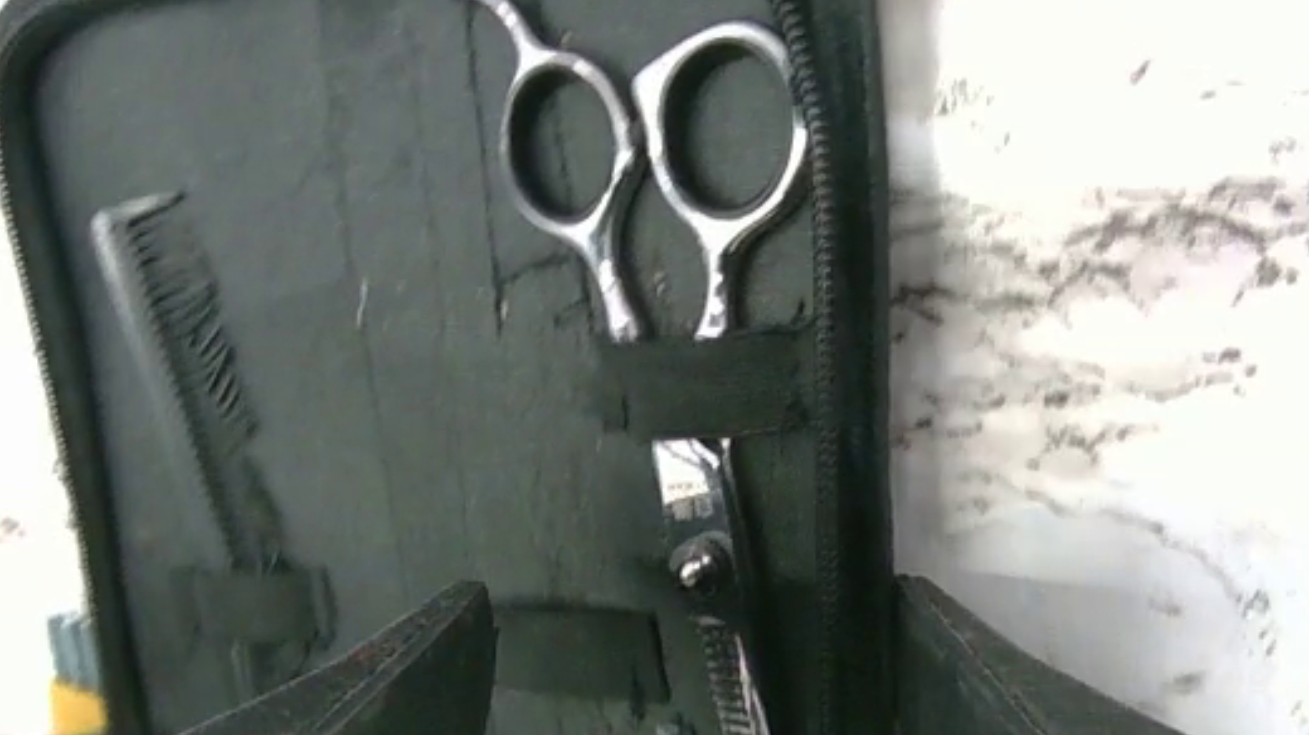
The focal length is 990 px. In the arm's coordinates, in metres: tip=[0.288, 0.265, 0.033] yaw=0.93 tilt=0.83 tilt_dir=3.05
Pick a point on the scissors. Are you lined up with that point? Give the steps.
Scissors: at (708, 549)
Spot straight below the gripper: (718, 588)
Gap right in the picture ≈ -0.002 m
Gap up in the picture ≈ 0.006 m
Picture right, in the arm's axes = (cos(yaw), sin(yaw)) = (cos(0.93), sin(0.93)) = (0.598, 0.802)
Picture up, in the arm's axes = (-sin(yaw), cos(yaw)) = (-0.802, 0.598)
Move = gap right × picture right + gap up × picture up = -0.002 × (0.598, 0.802) + 0.006 × (-0.802, 0.598) = (-0.006, 0.002) m
New position = tip + move = (0.288, 0.265) + (-0.006, 0.002) = (0.282, 0.267) m
Distance to move = √((-0.006)² + 0.002²) = 0.006 m
Lined up (within 0.02 m)? 0.006 < 0.02, so yes
